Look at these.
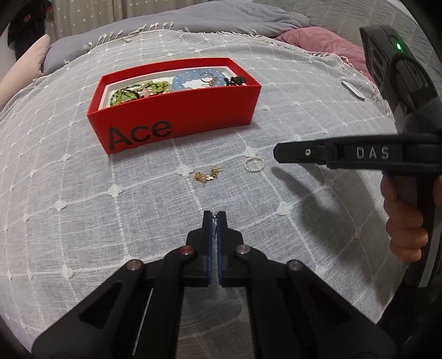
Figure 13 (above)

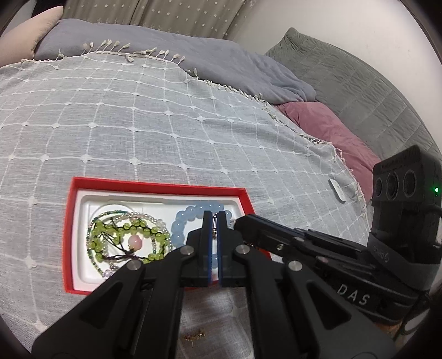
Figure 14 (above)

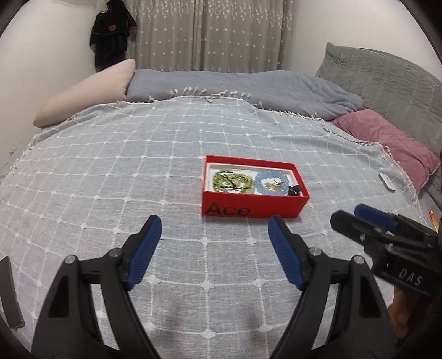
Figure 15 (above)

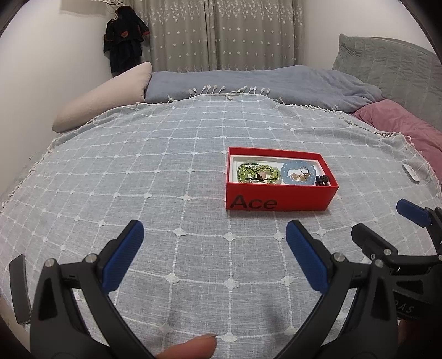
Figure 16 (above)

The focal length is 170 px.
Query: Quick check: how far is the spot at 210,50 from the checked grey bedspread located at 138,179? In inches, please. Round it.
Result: 84 inches
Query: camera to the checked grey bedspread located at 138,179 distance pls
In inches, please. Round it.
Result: 13 inches
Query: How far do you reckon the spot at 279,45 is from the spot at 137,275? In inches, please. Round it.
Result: 101 inches
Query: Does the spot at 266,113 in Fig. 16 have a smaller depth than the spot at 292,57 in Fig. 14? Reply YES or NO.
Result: YES
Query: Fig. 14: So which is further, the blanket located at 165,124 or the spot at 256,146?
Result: the spot at 256,146
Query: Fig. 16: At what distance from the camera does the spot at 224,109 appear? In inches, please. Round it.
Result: 25 inches
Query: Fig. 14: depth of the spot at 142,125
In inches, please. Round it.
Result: 10 inches
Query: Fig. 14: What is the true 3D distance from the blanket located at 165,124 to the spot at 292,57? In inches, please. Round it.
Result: 54 inches
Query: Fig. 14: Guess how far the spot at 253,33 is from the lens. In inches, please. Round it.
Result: 59 inches
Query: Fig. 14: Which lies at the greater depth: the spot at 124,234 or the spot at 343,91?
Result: the spot at 343,91
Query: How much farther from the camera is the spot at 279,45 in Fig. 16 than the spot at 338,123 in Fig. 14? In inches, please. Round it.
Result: 38 inches
